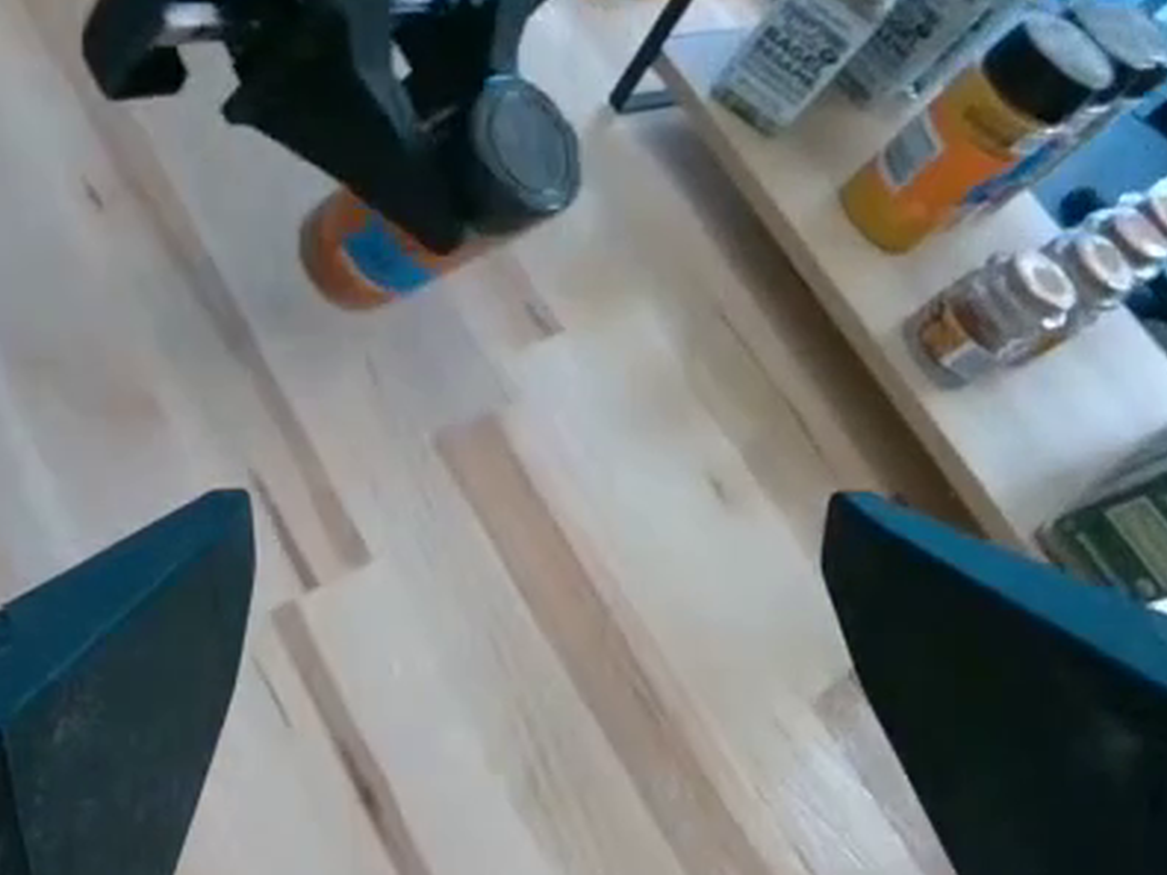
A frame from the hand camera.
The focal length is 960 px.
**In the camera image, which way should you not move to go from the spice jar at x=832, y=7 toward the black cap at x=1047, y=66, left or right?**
Left.

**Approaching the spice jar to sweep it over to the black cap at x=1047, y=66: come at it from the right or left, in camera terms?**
Left.

